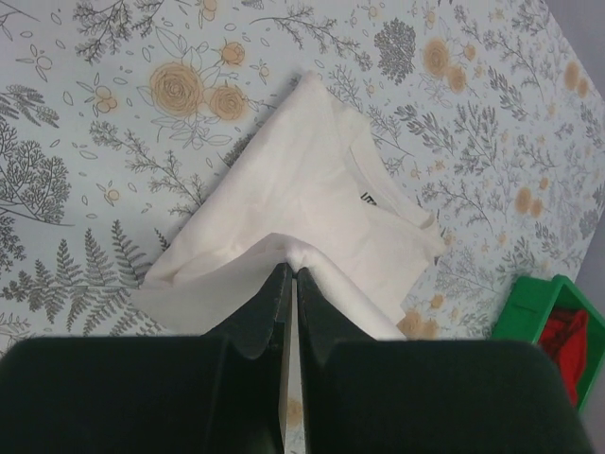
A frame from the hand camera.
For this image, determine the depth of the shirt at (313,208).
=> 35.9 centimetres
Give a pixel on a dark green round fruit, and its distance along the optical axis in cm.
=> not in the image
